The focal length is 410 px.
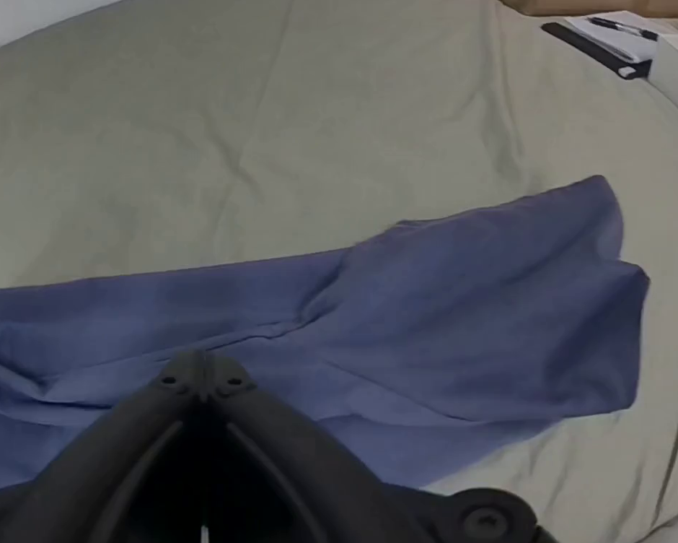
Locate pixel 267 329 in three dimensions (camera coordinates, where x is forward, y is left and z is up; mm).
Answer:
(223, 37, -32)

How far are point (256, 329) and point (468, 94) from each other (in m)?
0.325

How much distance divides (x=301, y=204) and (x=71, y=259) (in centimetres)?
19.8

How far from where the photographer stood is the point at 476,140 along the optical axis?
35.3cm

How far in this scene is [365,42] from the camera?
479mm

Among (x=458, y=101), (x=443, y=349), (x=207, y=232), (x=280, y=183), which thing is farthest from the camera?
(x=458, y=101)

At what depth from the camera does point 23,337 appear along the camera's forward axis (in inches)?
8.58

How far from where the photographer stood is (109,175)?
352mm

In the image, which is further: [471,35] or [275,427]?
[471,35]

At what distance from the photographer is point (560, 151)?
33.9 centimetres

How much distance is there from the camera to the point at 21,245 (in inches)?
11.75

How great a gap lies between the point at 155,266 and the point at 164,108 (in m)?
0.238

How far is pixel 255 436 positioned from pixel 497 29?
1.946 ft

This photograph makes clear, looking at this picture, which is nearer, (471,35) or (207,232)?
(207,232)

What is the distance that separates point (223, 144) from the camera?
370 mm

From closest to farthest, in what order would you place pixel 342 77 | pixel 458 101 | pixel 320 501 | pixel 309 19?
pixel 320 501 < pixel 458 101 < pixel 342 77 < pixel 309 19

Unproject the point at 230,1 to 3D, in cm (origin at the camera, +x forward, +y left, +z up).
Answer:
(64.3, 17.9, 50.8)

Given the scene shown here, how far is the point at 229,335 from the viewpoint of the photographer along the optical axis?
0.733ft

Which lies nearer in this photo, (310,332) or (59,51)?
(310,332)

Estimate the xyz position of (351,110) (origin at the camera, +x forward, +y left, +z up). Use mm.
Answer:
(389, -18, 156)

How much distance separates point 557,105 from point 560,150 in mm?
76

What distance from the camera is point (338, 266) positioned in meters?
0.248

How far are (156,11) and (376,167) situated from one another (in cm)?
69.5
